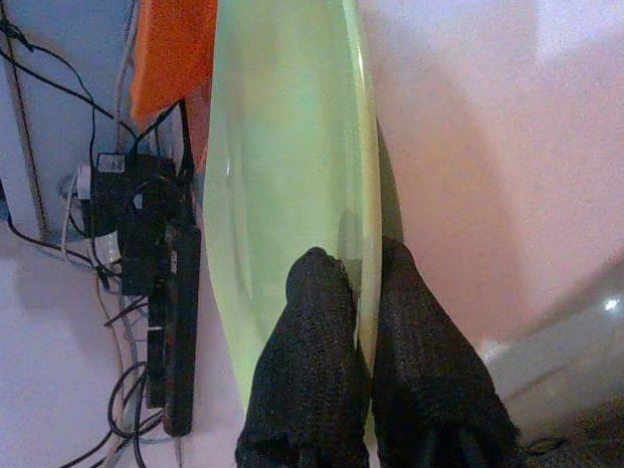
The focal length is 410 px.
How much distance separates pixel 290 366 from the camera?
0.062 meters

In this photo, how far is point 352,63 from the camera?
0.215 ft

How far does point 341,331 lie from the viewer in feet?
0.216

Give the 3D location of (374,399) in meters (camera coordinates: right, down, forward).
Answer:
(0.010, 0.027, 0.065)

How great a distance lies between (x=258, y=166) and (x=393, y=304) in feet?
0.426

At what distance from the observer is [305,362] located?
0.062 meters

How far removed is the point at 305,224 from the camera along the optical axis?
0.461ft

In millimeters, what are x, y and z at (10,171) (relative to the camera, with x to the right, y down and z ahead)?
(-446, -93, 594)

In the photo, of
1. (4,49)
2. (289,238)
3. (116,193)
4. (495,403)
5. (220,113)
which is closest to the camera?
(495,403)

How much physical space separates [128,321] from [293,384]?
2.280ft

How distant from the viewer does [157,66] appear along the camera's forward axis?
0.264m

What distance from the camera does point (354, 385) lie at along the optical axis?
0.060m

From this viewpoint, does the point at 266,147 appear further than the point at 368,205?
Yes

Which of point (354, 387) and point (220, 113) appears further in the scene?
point (220, 113)

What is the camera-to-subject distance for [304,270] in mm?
80

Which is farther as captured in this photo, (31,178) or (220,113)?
(31,178)

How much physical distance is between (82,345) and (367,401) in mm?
684

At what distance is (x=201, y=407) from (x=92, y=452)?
0.749 ft

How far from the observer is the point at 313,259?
0.272ft

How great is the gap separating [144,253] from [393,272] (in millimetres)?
411

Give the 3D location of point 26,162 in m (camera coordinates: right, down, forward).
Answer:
(-0.423, -0.106, 0.595)

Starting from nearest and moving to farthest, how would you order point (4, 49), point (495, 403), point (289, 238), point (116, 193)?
1. point (495, 403)
2. point (289, 238)
3. point (4, 49)
4. point (116, 193)

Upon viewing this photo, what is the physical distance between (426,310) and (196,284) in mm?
417
